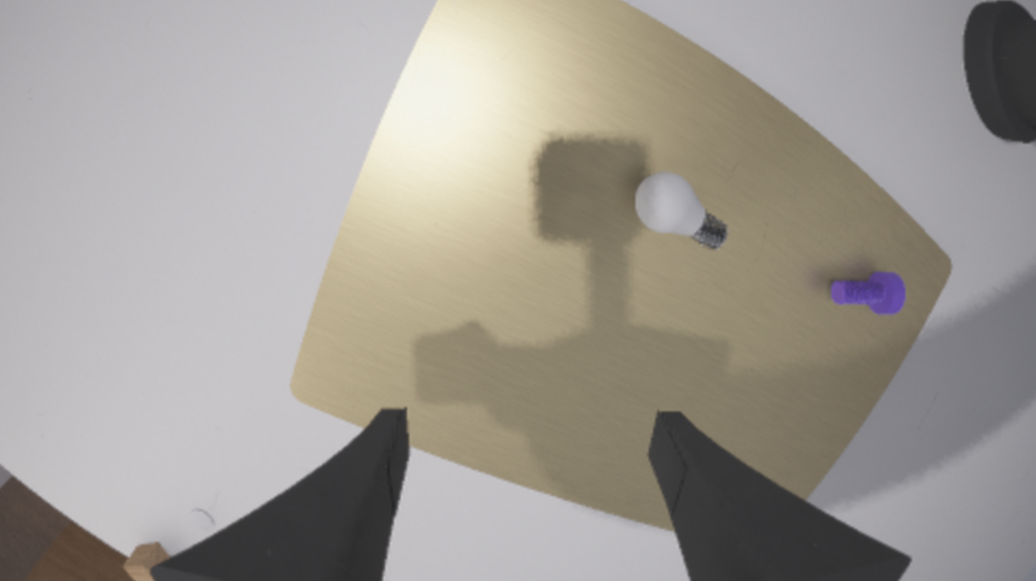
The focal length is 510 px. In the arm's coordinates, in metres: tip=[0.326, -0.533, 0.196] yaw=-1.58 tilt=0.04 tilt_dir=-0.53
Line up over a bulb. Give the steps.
Bulb: pixel (677, 209)
Going straight down, the gripper lands at: (511, 290)
Offset right in the image ~ 0.063 m
Offset up in the image ~ 0.044 m
Image right, in the arm's axes = (cos(yaw), sin(yaw)) = (cos(-1.58), sin(-1.58)) = (-0.009, -1.000)
Image up, in the arm's axes = (-sin(yaw), cos(yaw)) = (1.000, -0.009)
Move = offset right * image right + offset up * image up = 0.063 * (-0.009, -1.000) + 0.044 * (1.000, -0.009) = (0.043, -0.063) m
New position = tip + move = (0.326, -0.533) + (0.043, -0.063) = (0.369, -0.596) m
Length of the move = sqrt(0.043**2 + (-0.063)**2) = 0.076 m
Lined up to begin with (within 0.02 m)? 0.076 >= 0.02, so no
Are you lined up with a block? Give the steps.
Block: pixel (142, 564)
Going straight down, the gripper lands at: (511, 290)
Offset right in the image ~ -0.247 m
Offset up in the image ~ -0.187 m
Image right, in the arm's axes = (cos(yaw), sin(yaw)) = (cos(-1.58), sin(-1.58)) = (-0.009, -1.000)
Image up, in the arm's axes = (-sin(yaw), cos(yaw)) = (1.000, -0.009)
Move = offset right * image right + offset up * image up = -0.247 * (-0.009, -1.000) + (-0.187) * (1.000, -0.009) = (-0.185, 0.249) m
New position = tip + move = (0.326, -0.533) + (-0.185, 0.249) = (0.141, -0.284) m
Length of the move = sqrt((-0.185)**2 + 0.249**2) = 0.310 m
Lined up (within 0.02 m)? 0.310 >= 0.02, so no
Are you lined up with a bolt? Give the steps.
Bolt: pixel (871, 292)
Going straight down, the gripper lands at: (511, 290)
Offset right in the image ~ 0.184 m
Offset up in the image ~ 0.013 m
Image right, in the arm's axes = (cos(yaw), sin(yaw)) = (cos(-1.58), sin(-1.58)) = (-0.009, -1.000)
Image up, in the arm's axes = (-sin(yaw), cos(yaw)) = (1.000, -0.009)
Move = offset right * image right + offset up * image up = 0.184 * (-0.009, -1.000) + 0.013 * (1.000, -0.009) = (0.011, -0.184) m
New position = tip + move = (0.326, -0.533) + (0.011, -0.184) = (0.337, -0.717) m
Length of the move = sqrt(0.011**2 + (-0.184)**2) = 0.184 m
Lined up (within 0.02 m)? 0.184 >= 0.02, so no
